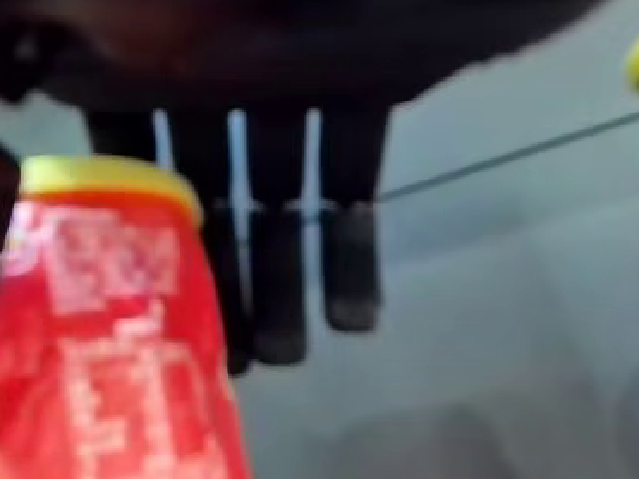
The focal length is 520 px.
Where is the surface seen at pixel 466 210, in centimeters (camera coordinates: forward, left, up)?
(28.2, -7.6, 1.6)

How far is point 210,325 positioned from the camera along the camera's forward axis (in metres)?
0.101

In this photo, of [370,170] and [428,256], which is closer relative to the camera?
[370,170]

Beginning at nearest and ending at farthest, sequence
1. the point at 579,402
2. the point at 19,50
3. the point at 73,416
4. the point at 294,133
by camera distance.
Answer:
the point at 19,50 → the point at 73,416 → the point at 294,133 → the point at 579,402

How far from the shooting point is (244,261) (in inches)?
4.79

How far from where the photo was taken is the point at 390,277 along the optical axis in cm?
28.3

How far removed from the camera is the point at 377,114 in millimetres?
105

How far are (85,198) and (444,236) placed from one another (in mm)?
220

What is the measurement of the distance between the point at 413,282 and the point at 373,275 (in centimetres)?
16.0

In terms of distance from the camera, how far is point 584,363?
26.2 cm

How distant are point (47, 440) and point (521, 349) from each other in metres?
0.235

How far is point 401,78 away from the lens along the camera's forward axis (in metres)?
0.074

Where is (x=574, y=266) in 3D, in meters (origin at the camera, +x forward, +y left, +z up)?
(0.269, -0.123, -0.013)

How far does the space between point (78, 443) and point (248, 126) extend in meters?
0.068

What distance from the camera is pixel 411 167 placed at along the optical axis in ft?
0.951

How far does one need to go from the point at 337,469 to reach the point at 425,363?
71 mm

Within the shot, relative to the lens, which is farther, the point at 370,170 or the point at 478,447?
the point at 478,447

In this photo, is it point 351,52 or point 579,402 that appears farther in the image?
point 579,402

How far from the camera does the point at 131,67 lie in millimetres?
61

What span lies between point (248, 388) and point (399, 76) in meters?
0.245

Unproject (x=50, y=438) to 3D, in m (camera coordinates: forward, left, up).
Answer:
(0.080, 0.043, -0.032)

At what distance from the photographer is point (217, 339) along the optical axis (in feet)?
0.334

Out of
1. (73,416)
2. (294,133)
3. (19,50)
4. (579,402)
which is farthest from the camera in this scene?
(579,402)
